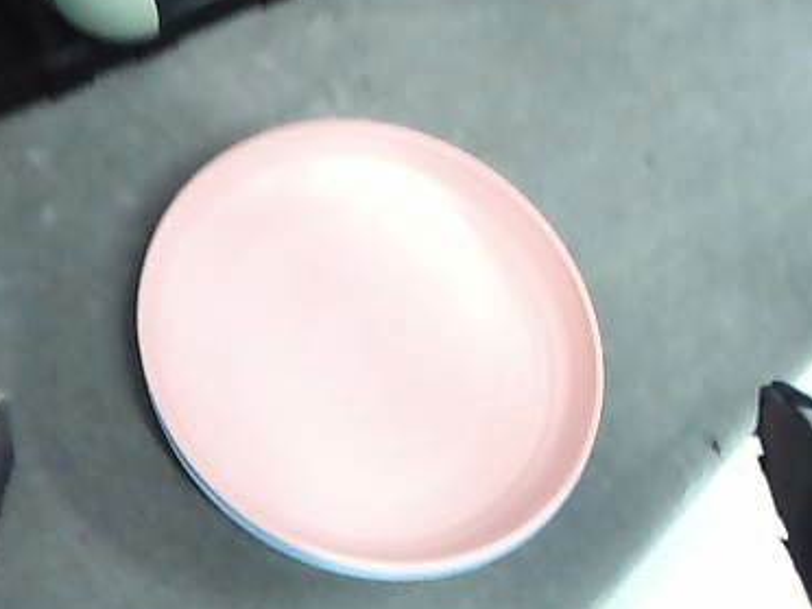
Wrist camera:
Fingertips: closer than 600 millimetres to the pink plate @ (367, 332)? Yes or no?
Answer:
Yes
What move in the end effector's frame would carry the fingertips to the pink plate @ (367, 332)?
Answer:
10 millimetres left; 147 millimetres down; 284 millimetres forward
